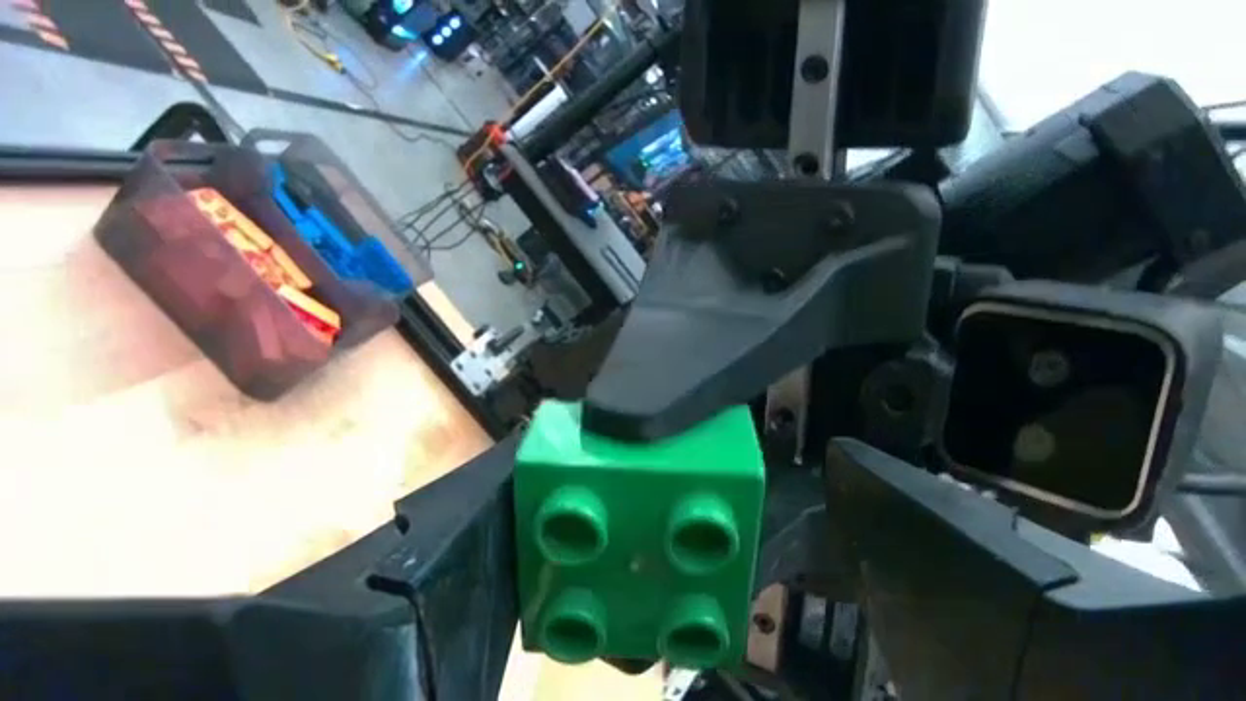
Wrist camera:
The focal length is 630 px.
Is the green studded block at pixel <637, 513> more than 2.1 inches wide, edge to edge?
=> nope
